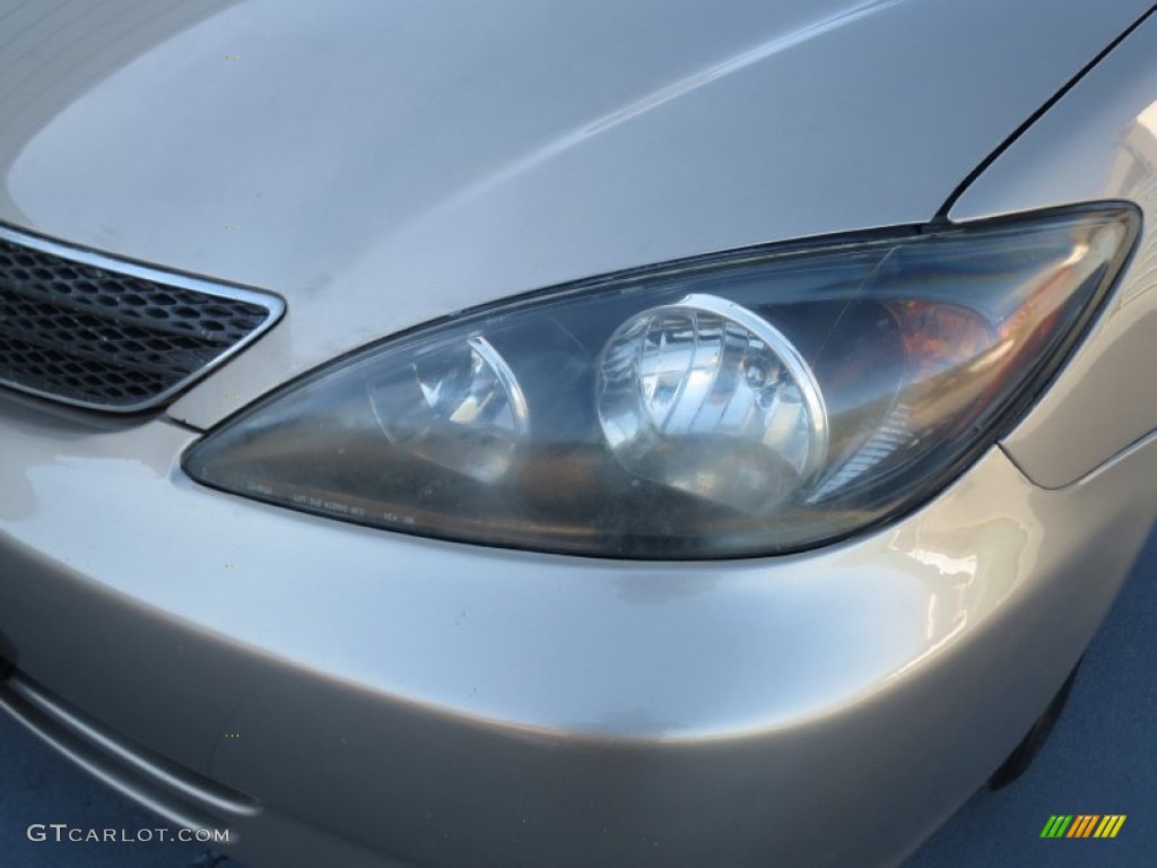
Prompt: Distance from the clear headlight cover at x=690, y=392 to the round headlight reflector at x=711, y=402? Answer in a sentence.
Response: They're about 1.3 centimetres apart.

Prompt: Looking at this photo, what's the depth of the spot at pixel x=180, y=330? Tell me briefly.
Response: 121.7 centimetres or so.

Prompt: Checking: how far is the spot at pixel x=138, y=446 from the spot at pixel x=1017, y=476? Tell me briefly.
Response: ~54.0 centimetres

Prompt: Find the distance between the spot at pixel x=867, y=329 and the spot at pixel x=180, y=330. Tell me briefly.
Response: Close to 42.7 centimetres.

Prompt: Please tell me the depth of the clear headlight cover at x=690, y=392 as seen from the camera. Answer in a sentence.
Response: Its depth is about 114.1 centimetres.

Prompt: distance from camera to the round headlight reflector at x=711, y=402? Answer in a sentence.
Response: The depth is 113.8 centimetres.

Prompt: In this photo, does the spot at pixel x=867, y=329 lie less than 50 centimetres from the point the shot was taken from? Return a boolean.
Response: False

